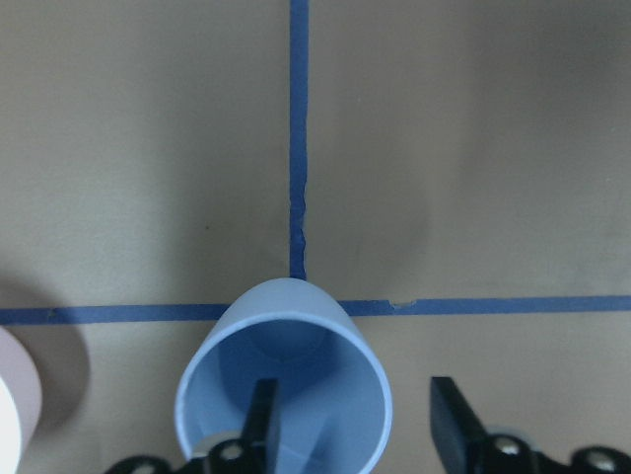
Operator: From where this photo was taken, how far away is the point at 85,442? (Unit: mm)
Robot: The depth is 272 mm.
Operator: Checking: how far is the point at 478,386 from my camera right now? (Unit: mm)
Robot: That's 287 mm.
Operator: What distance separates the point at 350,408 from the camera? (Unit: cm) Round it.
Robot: The camera is 20 cm from the point at 350,408.
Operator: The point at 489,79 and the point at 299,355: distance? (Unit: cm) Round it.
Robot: About 18 cm.
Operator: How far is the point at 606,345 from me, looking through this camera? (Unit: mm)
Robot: About 287 mm from the camera.
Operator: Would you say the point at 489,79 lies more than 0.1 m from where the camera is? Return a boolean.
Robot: True
